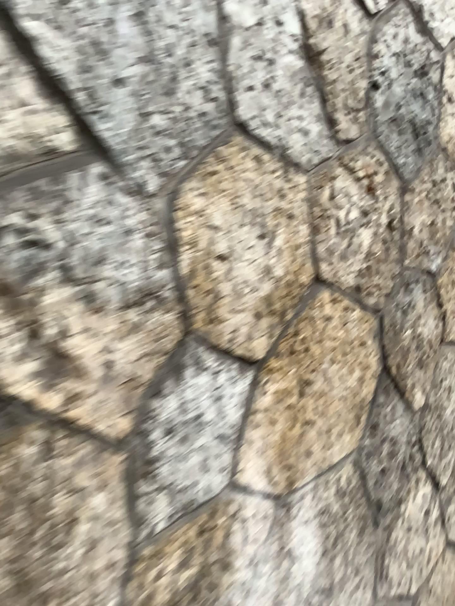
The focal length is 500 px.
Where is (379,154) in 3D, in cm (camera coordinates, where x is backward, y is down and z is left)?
(-126, -36, -38)

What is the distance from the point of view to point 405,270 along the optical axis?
1386 millimetres

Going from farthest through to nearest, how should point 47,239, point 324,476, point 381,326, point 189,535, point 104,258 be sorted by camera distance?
point 381,326 > point 324,476 > point 189,535 > point 104,258 > point 47,239

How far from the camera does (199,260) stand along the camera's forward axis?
35.0 inches

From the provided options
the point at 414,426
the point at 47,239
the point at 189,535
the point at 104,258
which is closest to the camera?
the point at 47,239

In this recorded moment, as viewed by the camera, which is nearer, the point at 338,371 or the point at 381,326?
the point at 338,371

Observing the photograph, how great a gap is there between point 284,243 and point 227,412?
1.18 feet

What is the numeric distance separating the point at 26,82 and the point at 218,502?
788mm

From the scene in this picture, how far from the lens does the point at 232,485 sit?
99 cm

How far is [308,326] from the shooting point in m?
1.12

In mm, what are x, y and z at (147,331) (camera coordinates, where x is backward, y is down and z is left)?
(-830, 58, 132)

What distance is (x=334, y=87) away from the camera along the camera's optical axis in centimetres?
112

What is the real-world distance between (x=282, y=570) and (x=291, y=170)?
2.87 feet

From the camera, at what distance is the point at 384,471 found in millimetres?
1402

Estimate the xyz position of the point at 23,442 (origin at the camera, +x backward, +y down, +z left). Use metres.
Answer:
(-0.70, 0.20, 0.28)

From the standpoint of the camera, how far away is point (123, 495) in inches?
32.0

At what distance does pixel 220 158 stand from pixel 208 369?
383mm

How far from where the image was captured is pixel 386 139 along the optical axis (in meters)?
1.28

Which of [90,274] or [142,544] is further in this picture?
[142,544]

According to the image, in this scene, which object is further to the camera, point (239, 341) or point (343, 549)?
point (343, 549)

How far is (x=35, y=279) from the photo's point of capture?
694 millimetres

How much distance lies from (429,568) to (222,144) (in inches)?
61.0

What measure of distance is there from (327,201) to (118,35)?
572mm
